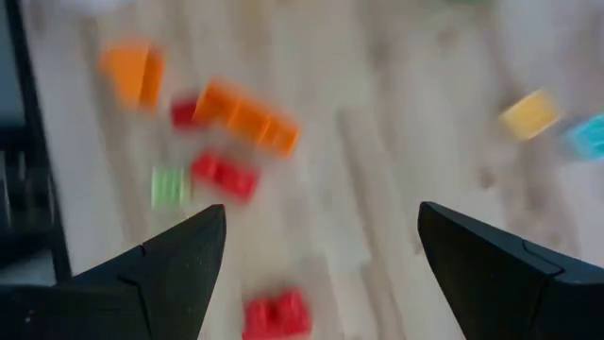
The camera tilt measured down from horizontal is 84 deg.
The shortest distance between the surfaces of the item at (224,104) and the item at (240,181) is 23 millimeters.
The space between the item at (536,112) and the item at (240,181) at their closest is 228 millimeters.
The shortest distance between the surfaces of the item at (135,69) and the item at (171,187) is 63 millimeters.
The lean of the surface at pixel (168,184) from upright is 85 deg.
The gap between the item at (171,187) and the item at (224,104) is 49 millimeters.
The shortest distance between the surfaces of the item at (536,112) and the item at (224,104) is 184 millimeters.
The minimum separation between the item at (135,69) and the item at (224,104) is 55 millimeters.
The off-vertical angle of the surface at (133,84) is 87 deg.
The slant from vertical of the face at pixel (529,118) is 88 deg.
